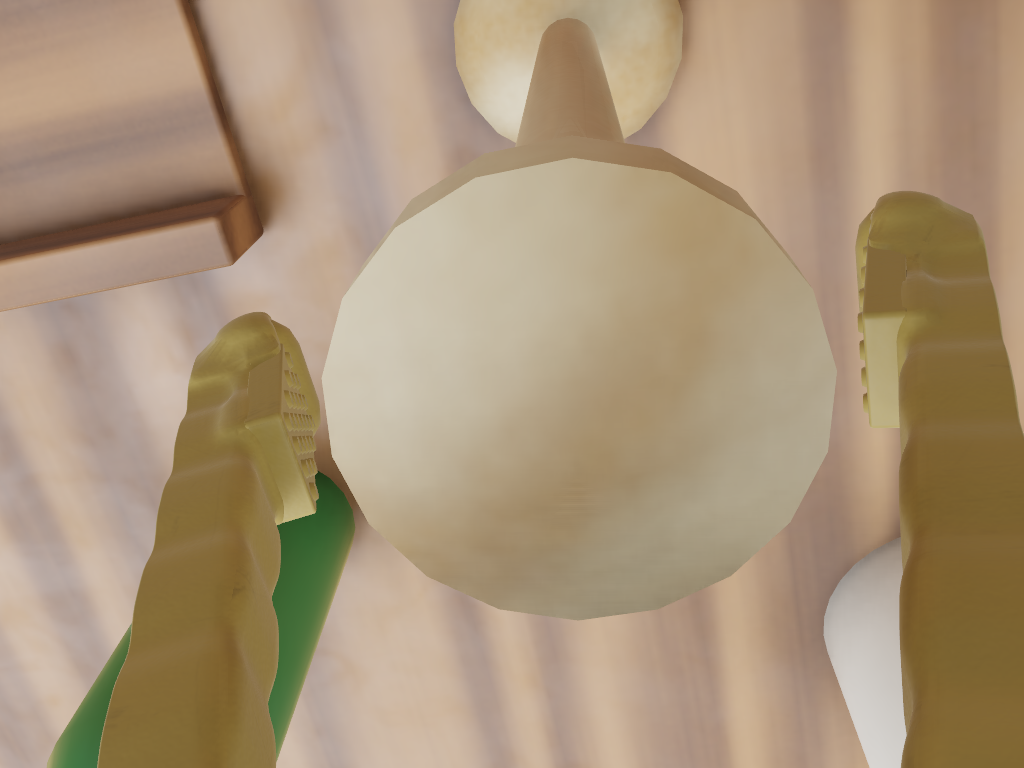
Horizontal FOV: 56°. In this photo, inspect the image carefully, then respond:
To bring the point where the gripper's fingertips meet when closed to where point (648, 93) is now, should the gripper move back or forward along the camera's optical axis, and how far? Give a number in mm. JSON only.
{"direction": "forward", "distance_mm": 110}

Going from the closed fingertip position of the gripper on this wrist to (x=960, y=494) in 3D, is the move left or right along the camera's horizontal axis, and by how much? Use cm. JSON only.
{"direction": "right", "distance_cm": 3.2}

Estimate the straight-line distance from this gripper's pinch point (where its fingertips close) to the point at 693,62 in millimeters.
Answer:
154

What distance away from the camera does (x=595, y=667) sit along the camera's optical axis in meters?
0.39

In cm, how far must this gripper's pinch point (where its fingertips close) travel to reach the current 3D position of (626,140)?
14.9

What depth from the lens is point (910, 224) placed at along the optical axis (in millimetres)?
147

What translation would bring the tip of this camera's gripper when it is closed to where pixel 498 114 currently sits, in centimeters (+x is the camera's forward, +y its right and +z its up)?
(11.6, -1.5, 6.9)

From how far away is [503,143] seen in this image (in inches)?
12.06

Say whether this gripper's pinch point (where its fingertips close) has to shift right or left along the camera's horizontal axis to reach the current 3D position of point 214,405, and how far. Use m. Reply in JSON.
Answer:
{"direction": "left", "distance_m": 0.058}

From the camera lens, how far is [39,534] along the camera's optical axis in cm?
38.0

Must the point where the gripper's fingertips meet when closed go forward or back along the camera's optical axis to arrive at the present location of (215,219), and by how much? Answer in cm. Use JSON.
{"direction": "forward", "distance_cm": 11.3}

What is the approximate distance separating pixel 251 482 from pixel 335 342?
0.07 metres

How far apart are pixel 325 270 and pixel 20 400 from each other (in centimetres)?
12.9

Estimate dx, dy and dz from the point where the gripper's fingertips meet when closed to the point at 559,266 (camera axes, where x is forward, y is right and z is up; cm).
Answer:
(-11.6, -0.8, -0.5)

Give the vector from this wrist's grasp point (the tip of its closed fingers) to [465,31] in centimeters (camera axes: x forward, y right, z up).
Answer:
(10.8, -2.4, 9.1)

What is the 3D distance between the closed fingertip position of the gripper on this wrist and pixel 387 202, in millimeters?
160

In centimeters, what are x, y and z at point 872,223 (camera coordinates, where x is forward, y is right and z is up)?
(15.1, 5.6, 2.5)

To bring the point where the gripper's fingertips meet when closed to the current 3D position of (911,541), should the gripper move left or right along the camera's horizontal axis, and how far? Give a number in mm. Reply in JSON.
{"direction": "right", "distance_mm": 27}

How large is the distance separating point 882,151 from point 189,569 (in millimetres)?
262

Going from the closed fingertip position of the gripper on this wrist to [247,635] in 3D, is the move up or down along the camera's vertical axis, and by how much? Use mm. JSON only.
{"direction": "down", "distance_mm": 39}
